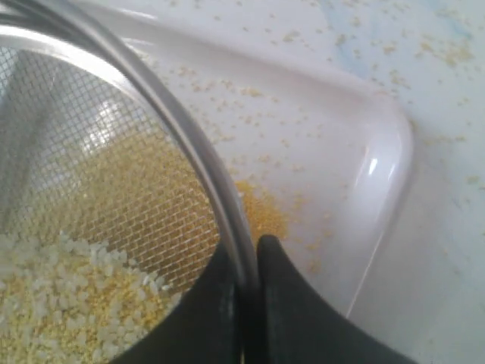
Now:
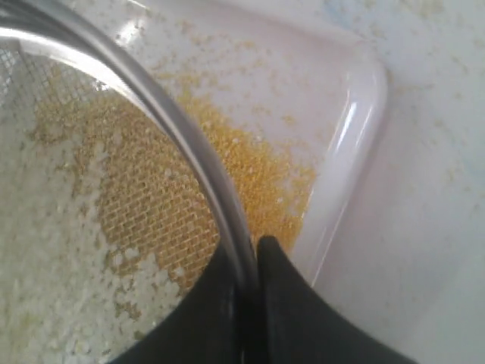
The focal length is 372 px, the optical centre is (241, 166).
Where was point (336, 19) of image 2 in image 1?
[351, 65]
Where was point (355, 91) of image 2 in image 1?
[374, 144]
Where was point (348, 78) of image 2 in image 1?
[366, 129]
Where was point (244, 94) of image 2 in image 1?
[250, 145]
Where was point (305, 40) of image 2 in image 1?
[318, 88]
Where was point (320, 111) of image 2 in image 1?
[334, 165]
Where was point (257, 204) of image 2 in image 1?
hidden
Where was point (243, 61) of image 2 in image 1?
[249, 109]
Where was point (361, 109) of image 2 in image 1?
[382, 164]
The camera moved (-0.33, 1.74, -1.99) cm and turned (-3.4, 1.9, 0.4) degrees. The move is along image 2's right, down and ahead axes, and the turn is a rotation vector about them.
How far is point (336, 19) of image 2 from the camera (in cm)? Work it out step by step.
In image 1: (351, 65)
Lens distortion: small
With the camera's turn undone = (351, 65) rotated by (3.4, -1.9, -0.4) degrees = (339, 41)
Disparity in y = 41 - 19 = 22 px
Pixels from centre = 41 - 166 = -125 px
Depth = (focal length * move down - pixels from centre * move ahead) / disparity = (372 * 1.74 - (-125) * (-1.99)) / 22 = (647.28 - 248.75) / 22 = 398.53 / 22 = 18.1 cm
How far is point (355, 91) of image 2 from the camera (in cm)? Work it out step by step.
In image 1: (374, 144)
Lens distortion: small
With the camera's turn undone = (374, 144) rotated by (3.4, -1.9, -0.4) degrees = (361, 121)
Disparity in y = 121 - 91 = 30 px
Pixels from centre = 121 - 166 = -45 px
Depth = (focal length * move down - pixels from centre * move ahead) / disparity = (372 * 1.74 - (-45) * (-1.99)) / 30 = (647.28 - 89.55) / 30 = 557.73 / 30 = 18.6 cm
